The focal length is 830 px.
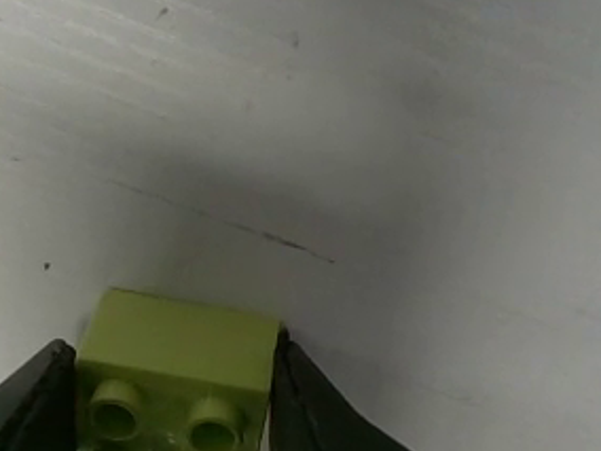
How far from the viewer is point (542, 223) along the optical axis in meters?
0.13

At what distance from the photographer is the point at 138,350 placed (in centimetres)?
13.2

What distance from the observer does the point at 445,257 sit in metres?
0.14

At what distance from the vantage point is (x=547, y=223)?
13.0 centimetres

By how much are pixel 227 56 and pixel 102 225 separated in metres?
0.04

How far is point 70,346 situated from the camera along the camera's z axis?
14.9 centimetres

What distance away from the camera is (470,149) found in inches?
4.93

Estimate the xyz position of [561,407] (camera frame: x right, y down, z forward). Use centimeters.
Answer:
(4.5, 3.2, 14.9)

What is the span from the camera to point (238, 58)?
12.1 centimetres

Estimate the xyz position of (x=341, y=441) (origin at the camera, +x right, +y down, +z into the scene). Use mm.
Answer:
(5, 25, 97)

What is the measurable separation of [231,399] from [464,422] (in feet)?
0.15

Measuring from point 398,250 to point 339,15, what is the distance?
1.54 inches

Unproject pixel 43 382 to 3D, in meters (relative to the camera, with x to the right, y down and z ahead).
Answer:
(-0.037, 0.023, 0.116)

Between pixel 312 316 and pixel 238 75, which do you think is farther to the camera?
pixel 312 316

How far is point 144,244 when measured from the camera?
13.8 centimetres

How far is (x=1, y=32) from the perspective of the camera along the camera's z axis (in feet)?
0.40

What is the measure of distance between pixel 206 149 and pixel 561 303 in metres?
0.06

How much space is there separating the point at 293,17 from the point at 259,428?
65 mm

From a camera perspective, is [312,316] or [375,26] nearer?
[375,26]

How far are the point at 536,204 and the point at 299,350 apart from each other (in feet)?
0.14
